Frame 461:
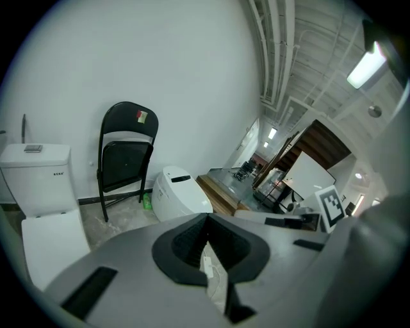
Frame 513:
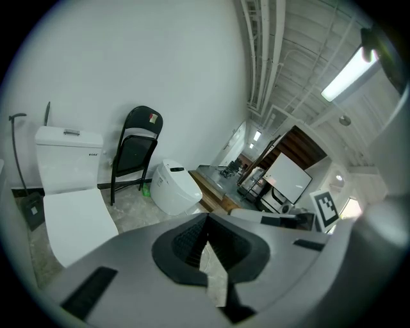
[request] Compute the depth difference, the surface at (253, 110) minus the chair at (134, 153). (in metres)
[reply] 1.71
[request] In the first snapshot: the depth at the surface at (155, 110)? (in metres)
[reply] 0.67
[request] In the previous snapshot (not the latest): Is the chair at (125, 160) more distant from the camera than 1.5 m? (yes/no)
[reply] No
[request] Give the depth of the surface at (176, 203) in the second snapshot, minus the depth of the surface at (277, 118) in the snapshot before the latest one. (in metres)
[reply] -1.47
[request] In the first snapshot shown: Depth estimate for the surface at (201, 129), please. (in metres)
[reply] 1.27
